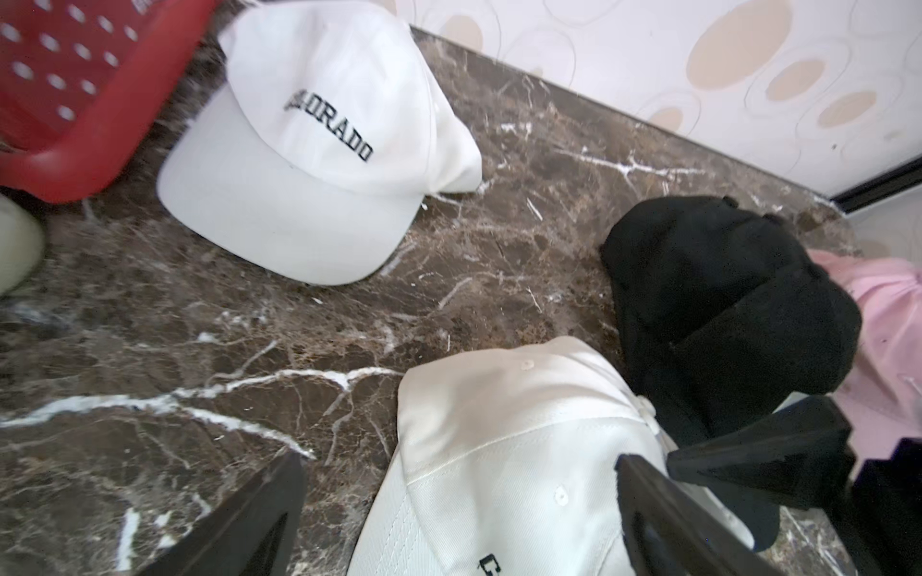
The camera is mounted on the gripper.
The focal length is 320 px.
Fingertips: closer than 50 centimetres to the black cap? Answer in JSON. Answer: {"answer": true}
